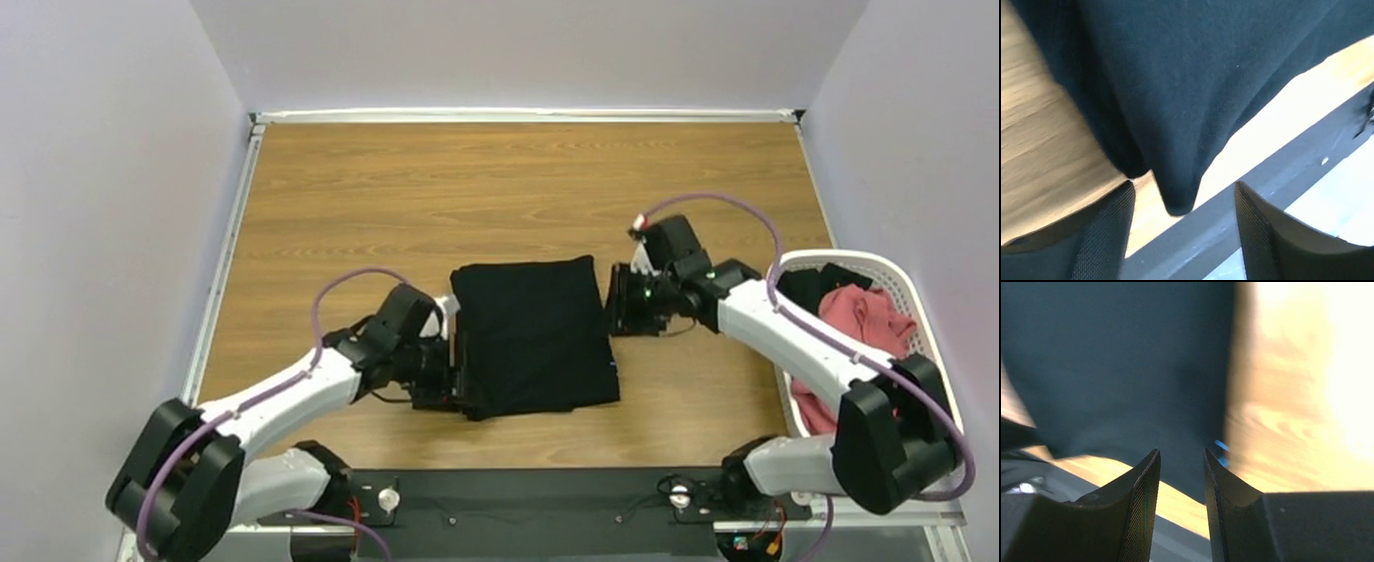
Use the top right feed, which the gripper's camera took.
Tool tip moves 2 cm along its heading. Still short of the black t-shirt at (1201, 59) afterwards? Answer in JSON.
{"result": true}
Within 2.9 cm, is the end effector aimed at the black t-shirt at (1201, 59)? Answer in JSON.
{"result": false}
